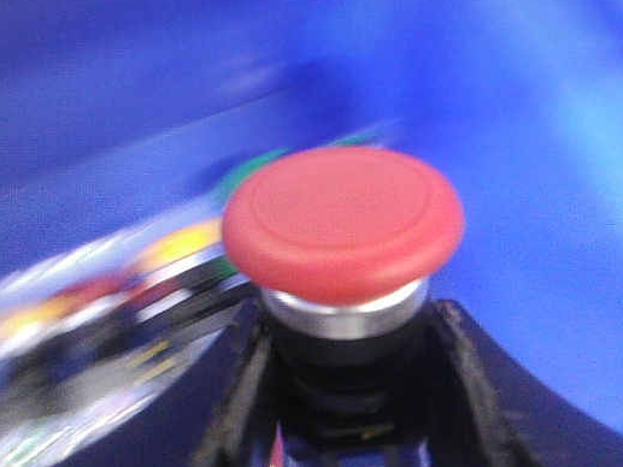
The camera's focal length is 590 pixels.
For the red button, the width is 1.5 in.
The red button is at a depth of 3.6 in.
